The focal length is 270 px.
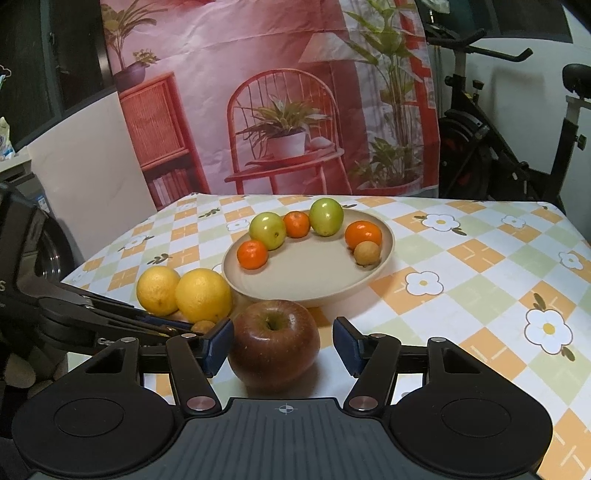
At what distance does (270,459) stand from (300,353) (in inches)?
4.06

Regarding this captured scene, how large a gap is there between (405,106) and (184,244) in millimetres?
1040

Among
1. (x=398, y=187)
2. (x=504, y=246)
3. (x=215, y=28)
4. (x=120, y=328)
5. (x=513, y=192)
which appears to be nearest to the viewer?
(x=120, y=328)

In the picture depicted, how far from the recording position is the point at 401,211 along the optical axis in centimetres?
39.5

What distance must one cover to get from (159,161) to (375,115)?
835mm

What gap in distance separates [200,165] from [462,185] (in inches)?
45.98

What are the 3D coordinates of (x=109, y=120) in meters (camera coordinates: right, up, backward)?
(-0.796, 0.634, -0.964)

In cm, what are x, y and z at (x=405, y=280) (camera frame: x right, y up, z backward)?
(12.4, -2.2, -26.2)

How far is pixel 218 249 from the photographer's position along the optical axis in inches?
16.07

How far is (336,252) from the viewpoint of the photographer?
325mm

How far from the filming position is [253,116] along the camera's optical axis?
0.862 m

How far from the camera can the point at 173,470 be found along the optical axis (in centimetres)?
3.6

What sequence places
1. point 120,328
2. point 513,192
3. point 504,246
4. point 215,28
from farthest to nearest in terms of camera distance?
point 513,192 > point 215,28 > point 504,246 > point 120,328

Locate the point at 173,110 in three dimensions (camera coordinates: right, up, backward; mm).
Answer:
(-369, 497, -777)

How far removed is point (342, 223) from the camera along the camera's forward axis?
368mm

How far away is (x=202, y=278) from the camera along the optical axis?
254mm

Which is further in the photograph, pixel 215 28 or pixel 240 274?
pixel 215 28

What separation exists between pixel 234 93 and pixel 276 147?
251 mm

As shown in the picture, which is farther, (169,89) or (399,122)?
(399,122)

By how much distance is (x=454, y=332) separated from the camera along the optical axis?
0.624ft

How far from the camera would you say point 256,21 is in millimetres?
686

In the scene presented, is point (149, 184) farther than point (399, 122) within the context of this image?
No

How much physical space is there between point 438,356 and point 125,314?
0.756ft
